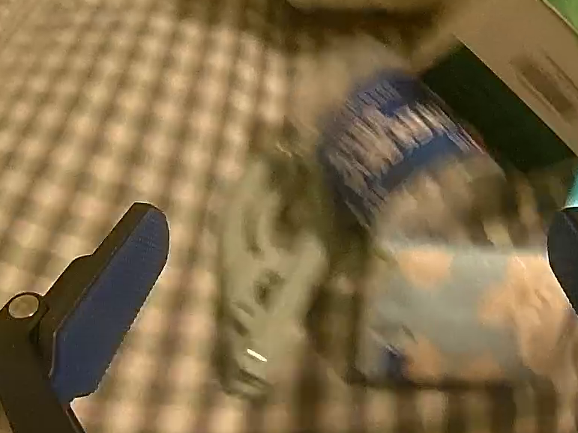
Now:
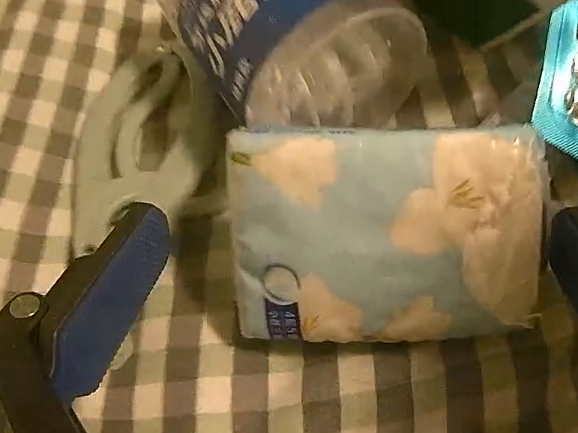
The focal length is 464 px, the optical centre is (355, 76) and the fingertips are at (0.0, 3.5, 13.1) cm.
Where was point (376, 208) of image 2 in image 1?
[468, 296]
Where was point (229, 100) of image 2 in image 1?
[355, 205]
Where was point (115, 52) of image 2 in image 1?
[243, 146]
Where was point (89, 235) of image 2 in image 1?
[236, 296]
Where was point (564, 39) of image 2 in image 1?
out of view
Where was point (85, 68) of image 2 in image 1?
[221, 158]
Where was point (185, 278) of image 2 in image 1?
[309, 332]
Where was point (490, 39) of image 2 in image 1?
[536, 168]
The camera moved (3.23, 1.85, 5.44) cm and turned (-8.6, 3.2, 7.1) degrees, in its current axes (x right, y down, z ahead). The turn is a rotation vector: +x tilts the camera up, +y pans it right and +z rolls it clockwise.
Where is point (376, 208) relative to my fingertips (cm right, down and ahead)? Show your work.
Same point in image 1: (468, 296)
Lens distortion: too large to triangulate
Estimated depth ~ 9.6 cm
Right of the camera = (x - centre x) * depth / focal length = (376 - 355) * 9.6 / 464 = 0.4 cm
Down from the camera = (y - centre y) * depth / focal length = (208 - 76) * 9.6 / 464 = 2.7 cm
From the fingertips = (right, down, depth) - fingertips = (0.4, 2.7, 9.6) - (0.0, 3.5, 13.1) = (0.4, -0.8, -3.5) cm
Between the fingers? maybe
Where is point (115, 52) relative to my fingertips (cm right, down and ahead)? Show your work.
Same point in image 1: (243, 146)
Lens distortion: too large to triangulate
Estimated depth ~ 16.8 cm
Right of the camera ~ -9.6 cm
Down from the camera ~ -1.0 cm
From the fingertips = (right, down, depth) - fingertips = (-9.6, -1.0, 16.8) - (0.0, 3.5, 13.1) = (-9.6, -4.5, 3.7) cm
Between the fingers? no
